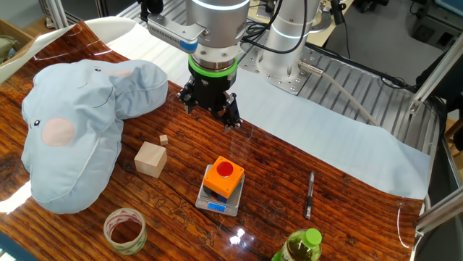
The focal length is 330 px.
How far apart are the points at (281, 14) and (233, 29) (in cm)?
54.1
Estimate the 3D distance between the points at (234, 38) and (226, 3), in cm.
7.0
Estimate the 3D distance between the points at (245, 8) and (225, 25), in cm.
4.2
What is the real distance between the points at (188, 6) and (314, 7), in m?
0.566
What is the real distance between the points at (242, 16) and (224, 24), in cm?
3.1
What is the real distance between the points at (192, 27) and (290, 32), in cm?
56.9
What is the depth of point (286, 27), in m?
0.997
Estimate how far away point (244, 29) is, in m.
0.526
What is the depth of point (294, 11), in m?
0.950
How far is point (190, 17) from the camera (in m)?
0.499
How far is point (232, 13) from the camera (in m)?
0.480
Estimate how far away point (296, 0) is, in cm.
92.8
